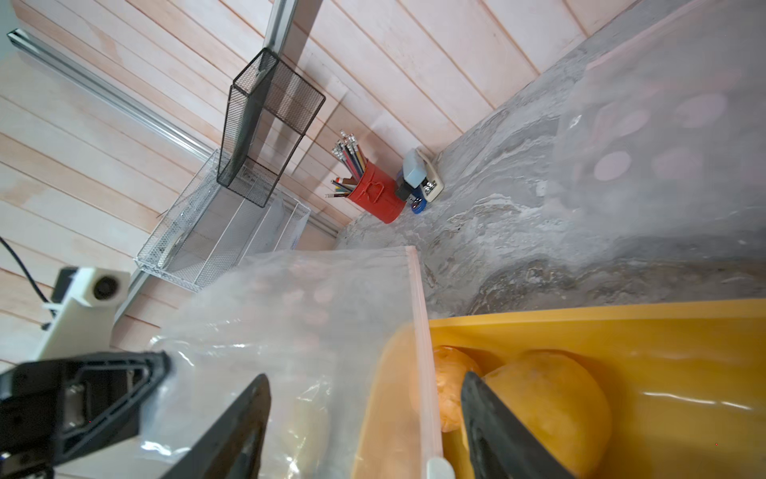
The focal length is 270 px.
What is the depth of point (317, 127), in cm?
65.8
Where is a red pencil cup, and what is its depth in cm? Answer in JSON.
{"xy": [373, 193], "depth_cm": 57.8}
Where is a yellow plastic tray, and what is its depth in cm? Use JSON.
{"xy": [674, 360], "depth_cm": 15.3}
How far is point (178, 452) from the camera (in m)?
0.179
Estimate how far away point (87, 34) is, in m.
0.655
